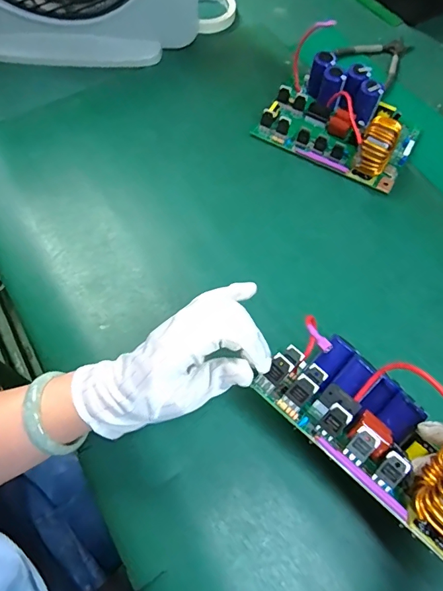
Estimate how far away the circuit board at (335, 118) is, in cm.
54.4
